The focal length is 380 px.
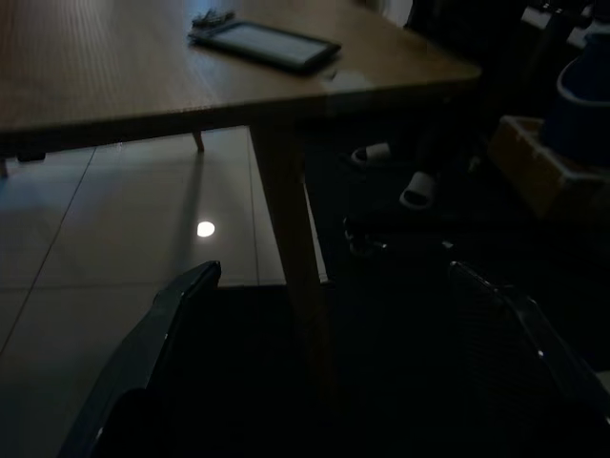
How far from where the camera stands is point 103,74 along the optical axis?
254mm

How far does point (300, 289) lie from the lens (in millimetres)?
540

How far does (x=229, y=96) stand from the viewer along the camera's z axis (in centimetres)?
24.6

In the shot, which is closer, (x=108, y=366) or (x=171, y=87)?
(x=108, y=366)

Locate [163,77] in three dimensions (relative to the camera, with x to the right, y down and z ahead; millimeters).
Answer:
(-95, -103, 258)

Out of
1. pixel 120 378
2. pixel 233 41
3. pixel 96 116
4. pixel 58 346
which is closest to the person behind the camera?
pixel 120 378

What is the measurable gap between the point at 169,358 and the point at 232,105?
19.5 cm

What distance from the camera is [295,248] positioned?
0.493 meters

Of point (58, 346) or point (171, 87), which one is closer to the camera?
point (171, 87)

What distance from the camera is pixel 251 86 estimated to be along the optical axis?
0.260 meters

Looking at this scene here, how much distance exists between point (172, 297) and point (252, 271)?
3.197 ft

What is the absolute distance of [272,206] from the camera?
1.499 feet

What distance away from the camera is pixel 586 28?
1121mm

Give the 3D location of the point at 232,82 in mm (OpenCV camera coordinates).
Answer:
(-49, -100, 262)

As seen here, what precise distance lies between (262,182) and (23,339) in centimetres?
77.6

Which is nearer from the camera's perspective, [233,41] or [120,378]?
[120,378]

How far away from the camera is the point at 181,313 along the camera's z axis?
0.081 m

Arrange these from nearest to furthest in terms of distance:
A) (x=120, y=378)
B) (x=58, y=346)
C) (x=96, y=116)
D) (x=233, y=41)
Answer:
(x=120, y=378) → (x=96, y=116) → (x=233, y=41) → (x=58, y=346)

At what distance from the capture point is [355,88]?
0.273m

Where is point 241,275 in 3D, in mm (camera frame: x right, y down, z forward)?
(-169, 115, 1035)

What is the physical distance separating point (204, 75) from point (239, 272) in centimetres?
81.3

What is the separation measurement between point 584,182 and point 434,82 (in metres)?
1.007

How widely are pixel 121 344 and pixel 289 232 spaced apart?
0.403 metres
